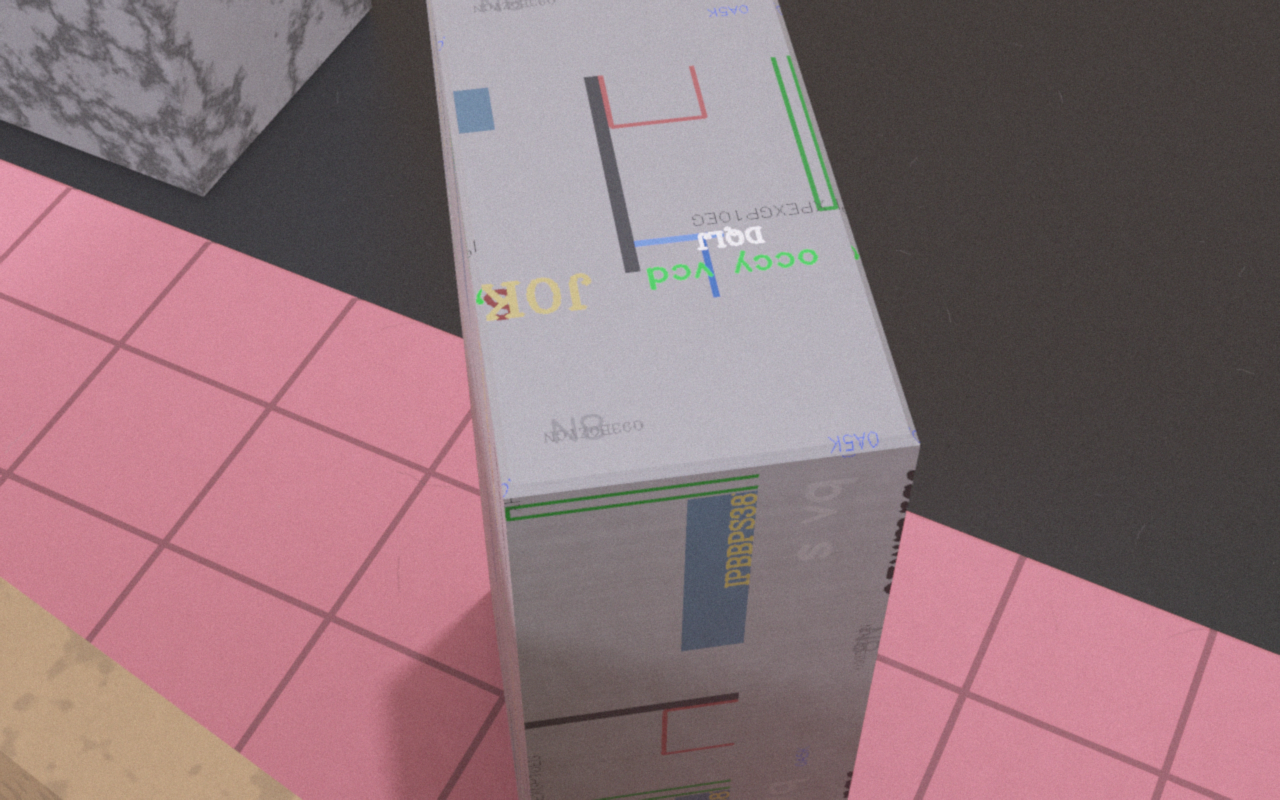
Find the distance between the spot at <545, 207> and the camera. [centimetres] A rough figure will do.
18
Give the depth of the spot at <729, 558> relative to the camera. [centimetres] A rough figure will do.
18
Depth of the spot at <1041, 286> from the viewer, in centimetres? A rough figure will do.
148
